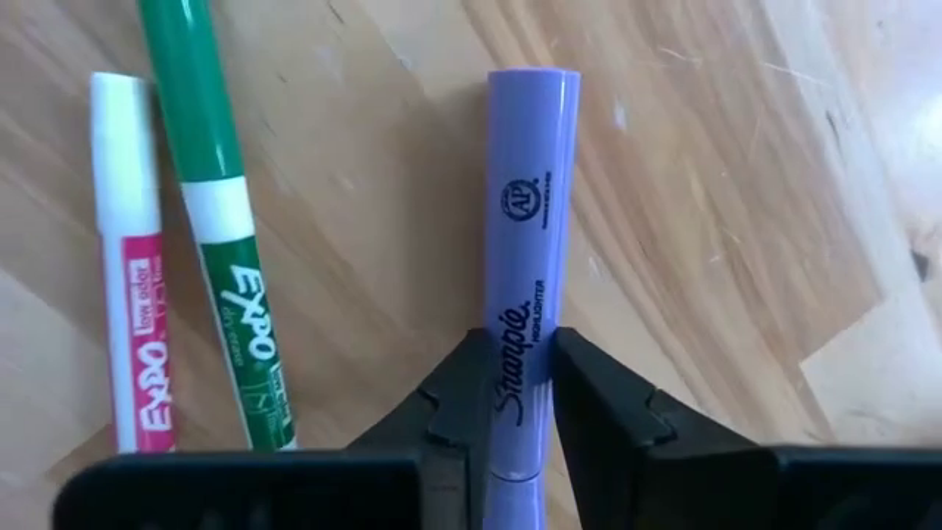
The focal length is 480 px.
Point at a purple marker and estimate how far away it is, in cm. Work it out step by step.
Location: (527, 221)
Opposite edges: (485, 298), (562, 300)
Apparent span = sqrt((562 - 485)^2 + (300 - 298)^2) = 77 px
Actual span ≈ 1.5 cm
Depth = focal length * actual span / apparent span = 480 * 1.5 / 77 = 9.4 cm
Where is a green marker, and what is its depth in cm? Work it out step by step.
Location: (218, 206)
Opposite edges: (194, 229), (252, 216)
Apparent span = sqrt((252 - 194)^2 + (229 - 216)^2) = 59 px
Actual span ≈ 1.0 cm
Depth = focal length * actual span / apparent span = 480 * 1.0 / 59 = 8.1 cm
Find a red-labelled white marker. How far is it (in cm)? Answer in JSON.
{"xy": [128, 273], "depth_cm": 8.4}
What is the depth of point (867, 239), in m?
0.128
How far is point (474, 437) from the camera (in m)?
0.065
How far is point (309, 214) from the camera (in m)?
0.096
